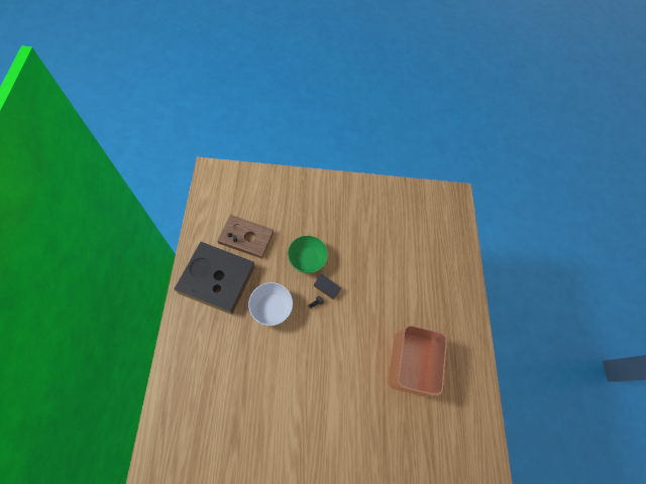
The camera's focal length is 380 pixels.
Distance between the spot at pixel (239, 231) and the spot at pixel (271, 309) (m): 0.213 metres
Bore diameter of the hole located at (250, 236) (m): 0.029 metres
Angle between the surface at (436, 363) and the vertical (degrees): 1°
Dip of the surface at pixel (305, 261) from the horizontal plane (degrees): 0°
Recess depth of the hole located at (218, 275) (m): 0.024 metres
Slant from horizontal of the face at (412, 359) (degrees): 0°
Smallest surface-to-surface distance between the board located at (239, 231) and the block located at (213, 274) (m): 0.023 metres
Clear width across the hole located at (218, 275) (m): 0.025 metres
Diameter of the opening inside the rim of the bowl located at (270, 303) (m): 0.096 metres
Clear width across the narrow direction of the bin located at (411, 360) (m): 0.093 metres
